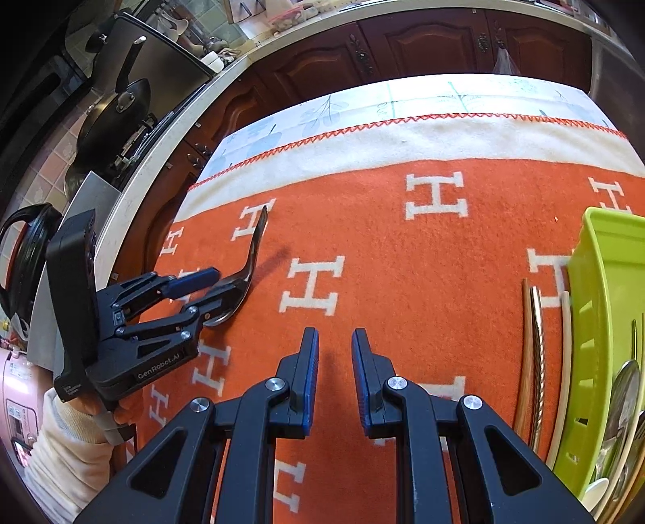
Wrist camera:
Q1. I want to know how far the spoon at (256, 246) is from the camera. In m, please.
A1. ~0.211 metres

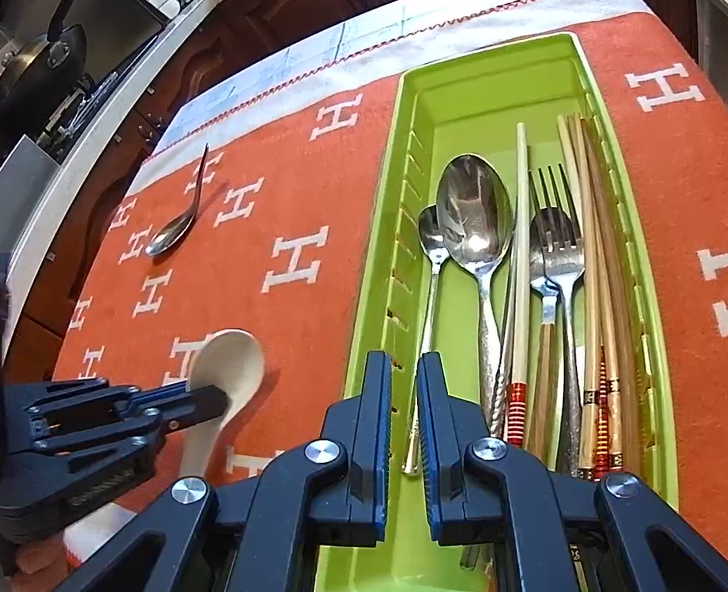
Q2. I want to know how far the lime-green plastic utensil tray at (416, 109) is from the camera. In m, please.
A2. ~0.261 metres

